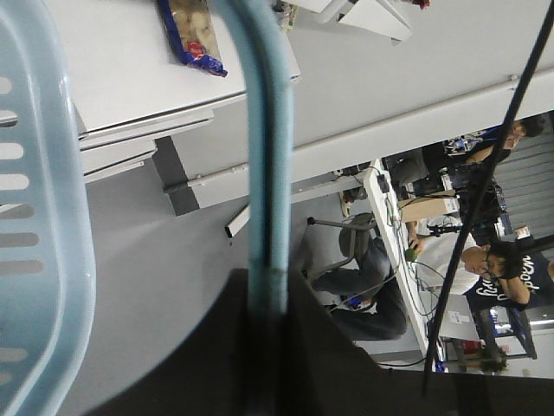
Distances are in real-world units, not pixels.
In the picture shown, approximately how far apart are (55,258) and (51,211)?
2.7 centimetres

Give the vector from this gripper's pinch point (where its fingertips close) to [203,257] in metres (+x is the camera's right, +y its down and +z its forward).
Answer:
(-0.249, 0.237, 1.555)

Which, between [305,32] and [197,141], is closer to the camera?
[305,32]

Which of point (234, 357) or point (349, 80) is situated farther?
point (349, 80)

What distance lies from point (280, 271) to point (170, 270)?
147.4 centimetres

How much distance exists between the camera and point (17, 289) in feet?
0.798

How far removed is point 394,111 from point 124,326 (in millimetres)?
1025

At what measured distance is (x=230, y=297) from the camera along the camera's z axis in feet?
0.313

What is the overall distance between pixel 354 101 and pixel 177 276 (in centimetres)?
85.5

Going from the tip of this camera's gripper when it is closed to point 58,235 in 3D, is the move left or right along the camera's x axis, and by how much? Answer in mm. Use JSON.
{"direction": "left", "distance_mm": 121}

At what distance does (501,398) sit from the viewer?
0.366 meters

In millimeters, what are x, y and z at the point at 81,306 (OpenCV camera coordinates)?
(-109, 68, 252)

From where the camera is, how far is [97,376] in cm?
117.2

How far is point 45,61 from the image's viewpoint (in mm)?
227

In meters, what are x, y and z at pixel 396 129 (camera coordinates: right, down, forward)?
(0.384, -0.179, 1.275)

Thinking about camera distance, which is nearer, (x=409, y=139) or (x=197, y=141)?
(x=409, y=139)

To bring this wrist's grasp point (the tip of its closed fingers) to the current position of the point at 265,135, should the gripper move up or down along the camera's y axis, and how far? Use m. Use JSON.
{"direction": "up", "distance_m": 0.042}

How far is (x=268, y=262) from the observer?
96mm

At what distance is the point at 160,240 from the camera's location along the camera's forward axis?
149.1 centimetres

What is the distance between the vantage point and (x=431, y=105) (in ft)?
4.038

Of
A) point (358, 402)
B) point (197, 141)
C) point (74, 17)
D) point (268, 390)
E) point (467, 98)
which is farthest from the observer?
point (197, 141)

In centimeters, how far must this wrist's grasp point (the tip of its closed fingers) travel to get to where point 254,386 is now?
3.4

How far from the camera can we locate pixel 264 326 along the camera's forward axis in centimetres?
9.0

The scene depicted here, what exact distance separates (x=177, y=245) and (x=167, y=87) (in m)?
1.024

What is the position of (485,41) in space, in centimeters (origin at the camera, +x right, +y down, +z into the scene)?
(57.5, -39.2, 113.4)

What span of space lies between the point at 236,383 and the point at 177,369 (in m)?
0.010

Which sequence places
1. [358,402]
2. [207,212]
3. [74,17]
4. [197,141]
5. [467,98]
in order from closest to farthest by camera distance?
[358,402]
[74,17]
[467,98]
[197,141]
[207,212]
